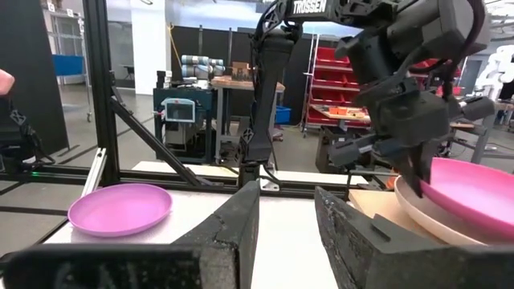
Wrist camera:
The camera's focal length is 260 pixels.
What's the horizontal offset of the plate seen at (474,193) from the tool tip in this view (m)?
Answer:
0.313 metres right
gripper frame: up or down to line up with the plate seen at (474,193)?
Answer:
down
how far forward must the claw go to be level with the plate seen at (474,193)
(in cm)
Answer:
24.2 centimetres
